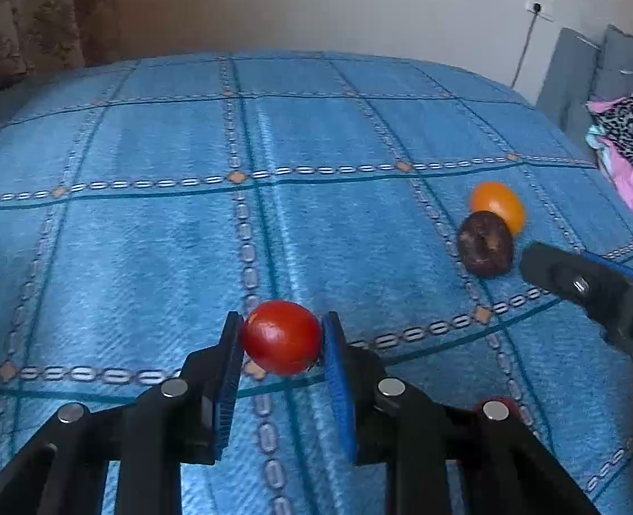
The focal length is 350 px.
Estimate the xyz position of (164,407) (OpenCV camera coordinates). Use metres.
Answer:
(-0.033, 0.034, 0.067)

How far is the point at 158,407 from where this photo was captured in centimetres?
6.7

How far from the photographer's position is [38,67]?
414 mm

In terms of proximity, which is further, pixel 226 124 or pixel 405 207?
pixel 226 124

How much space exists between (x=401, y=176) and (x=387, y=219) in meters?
0.049

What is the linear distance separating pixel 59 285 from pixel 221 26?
3.265 ft

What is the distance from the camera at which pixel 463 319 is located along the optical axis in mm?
178

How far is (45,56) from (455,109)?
0.708 m

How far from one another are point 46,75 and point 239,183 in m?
0.387

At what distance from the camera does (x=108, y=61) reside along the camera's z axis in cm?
77.8

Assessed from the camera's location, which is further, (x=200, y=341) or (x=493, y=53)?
(x=493, y=53)

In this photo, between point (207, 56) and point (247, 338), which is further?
point (207, 56)

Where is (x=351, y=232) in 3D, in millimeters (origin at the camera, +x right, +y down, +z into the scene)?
(21, -14, 206)

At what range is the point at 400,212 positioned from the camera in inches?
8.83

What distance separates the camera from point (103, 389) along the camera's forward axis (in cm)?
12.1

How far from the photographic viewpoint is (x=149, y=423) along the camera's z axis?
61mm

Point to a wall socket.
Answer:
(539, 5)

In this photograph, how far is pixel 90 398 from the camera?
11.7 centimetres
